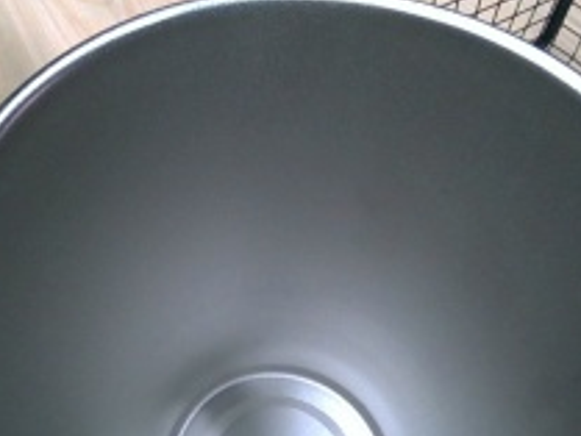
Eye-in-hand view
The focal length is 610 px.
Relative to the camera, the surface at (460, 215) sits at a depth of 0.085 m.
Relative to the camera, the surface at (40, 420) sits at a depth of 0.068 m.
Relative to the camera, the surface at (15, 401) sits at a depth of 0.062 m.
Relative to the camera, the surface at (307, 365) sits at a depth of 0.133 m.
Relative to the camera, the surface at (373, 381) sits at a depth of 0.121 m.
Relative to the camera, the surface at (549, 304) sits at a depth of 0.075 m.
